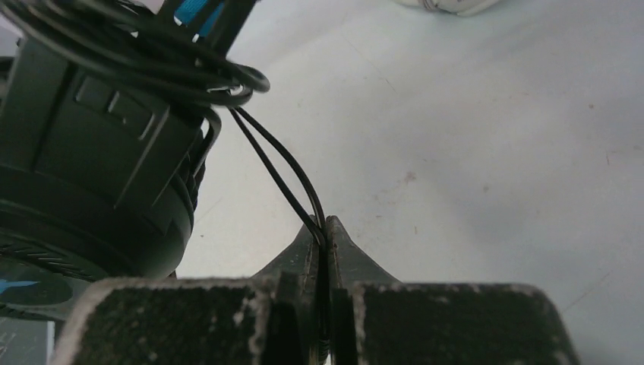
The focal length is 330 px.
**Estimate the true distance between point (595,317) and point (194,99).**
Best guess: 31.3 centimeters.

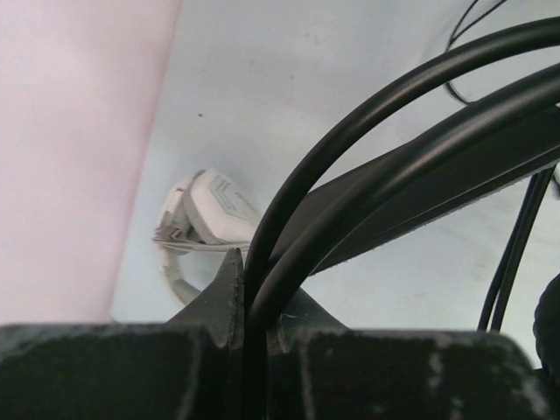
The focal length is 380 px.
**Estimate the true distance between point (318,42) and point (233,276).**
Best guess: 43.2 centimeters.

